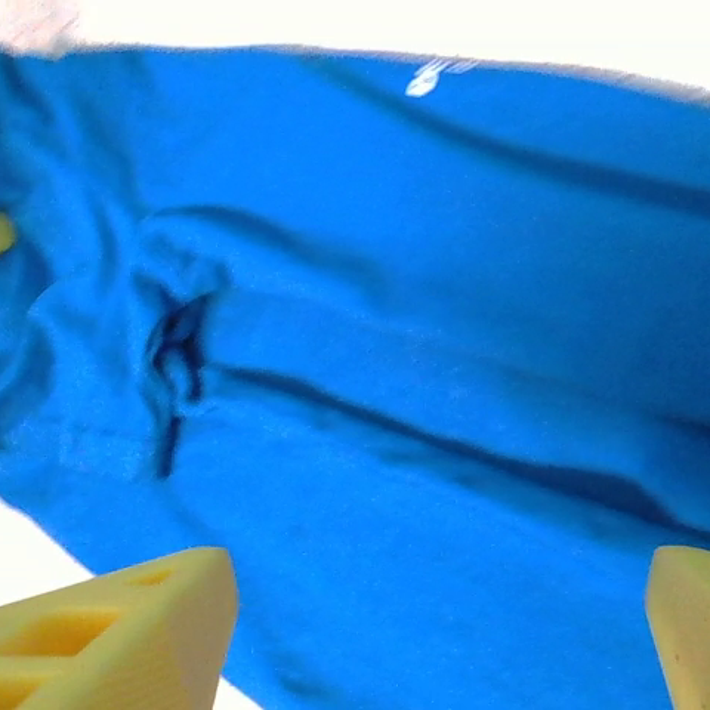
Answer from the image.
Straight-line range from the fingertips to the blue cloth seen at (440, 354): 4 inches.
